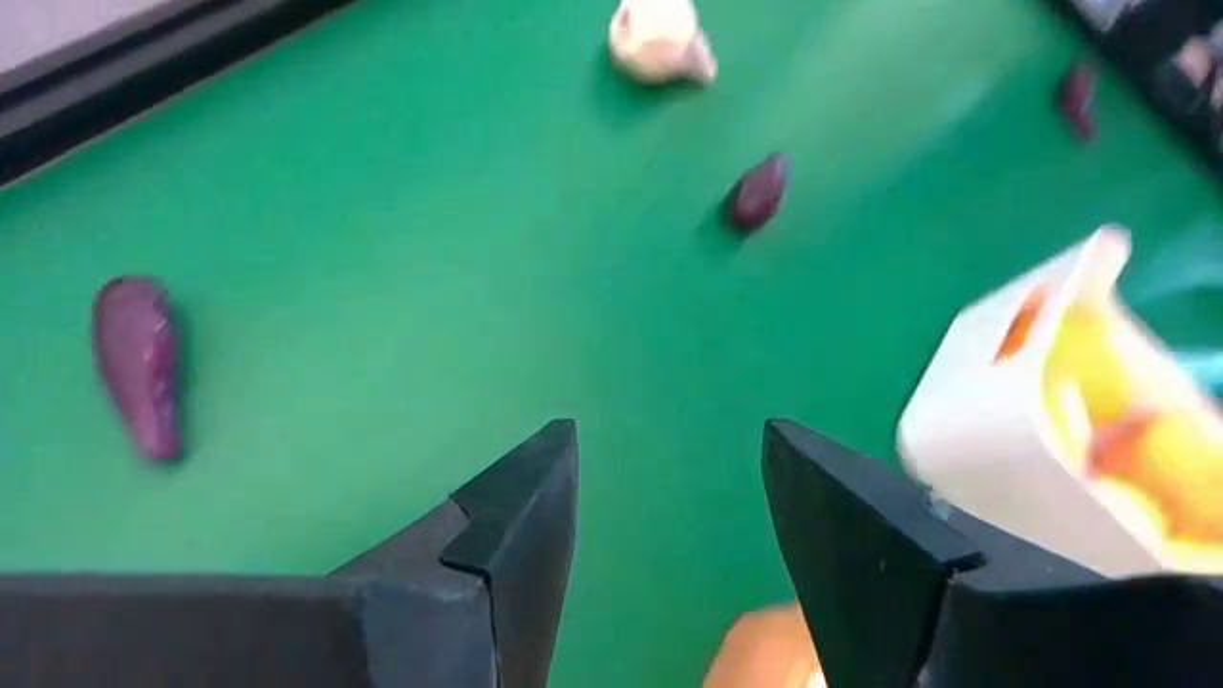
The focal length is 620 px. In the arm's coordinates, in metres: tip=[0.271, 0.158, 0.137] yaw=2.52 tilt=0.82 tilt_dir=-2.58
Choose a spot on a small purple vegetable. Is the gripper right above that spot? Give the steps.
Small purple vegetable: at (134, 327)
Spot straight below the gripper: (504, 538)
Error right in the picture ≈ -0.124 m
Error up in the picture ≈ 0.055 m
Picture right, in the arm's axes = (cos(yaw), sin(yaw)) = (cos(2.52), sin(2.52)) = (-0.813, 0.582)
Picture up, in the arm's axes = (-sin(yaw), cos(yaw)) = (-0.582, -0.813)
Move = error right * picture right + error up * picture up = -0.124 * (-0.813, 0.582) + 0.055 * (-0.582, -0.813) = (0.069, -0.117) m
New position = tip + move = (0.271, 0.158) + (0.069, -0.117) = (0.340, 0.041) m
Length of the move = sqrt(0.069^2 + (-0.117)^2) = 0.136 m
Lined up (within 0.02 m)? 0.136 >= 0.02, so no
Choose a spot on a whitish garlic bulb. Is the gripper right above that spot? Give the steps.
Whitish garlic bulb: at (656, 37)
Spot straight below the gripper: (504, 538)
Error right in the picture ≈ 0.049 m
Error up in the picture ≈ 0.229 m
Picture right, in the arm's axes = (cos(yaw), sin(yaw)) = (cos(2.52), sin(2.52)) = (-0.813, 0.582)
Picture up, in the arm's axes = (-sin(yaw), cos(yaw)) = (-0.582, -0.813)
Move = error right * picture right + error up * picture up = 0.049 * (-0.813, 0.582) + 0.229 * (-0.582, -0.813) = (-0.173, -0.158) m
New position = tip + move = (0.271, 0.158) + (-0.173, -0.158) = (0.098, 0.000) m
Length of the move = sqrt((-0.173)^2 + (-0.158)^2) = 0.234 m
Lined up (within 0.02 m)? 0.234 >= 0.02, so no
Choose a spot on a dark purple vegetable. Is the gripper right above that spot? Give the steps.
Dark purple vegetable: at (753, 207)
Spot straight below the gripper: (504, 538)
Error right in the picture ≈ 0.106 m
Error up in the picture ≈ 0.156 m
Picture right, in the arm's axes = (cos(yaw), sin(yaw)) = (cos(2.52), sin(2.52)) = (-0.813, 0.582)
Picture up, in the arm's axes = (-sin(yaw), cos(yaw)) = (-0.582, -0.813)
Move = error right * picture right + error up * picture up = 0.106 * (-0.813, 0.582) + 0.156 * (-0.582, -0.813) = (-0.177, -0.065) m
New position = tip + move = (0.271, 0.158) + (-0.177, -0.065) = (0.094, 0.093) m
Length of the move = sqrt((-0.177)^2 + (-0.065)^2) = 0.189 m
Lined up (within 0.02 m)? 0.189 >= 0.02, so no
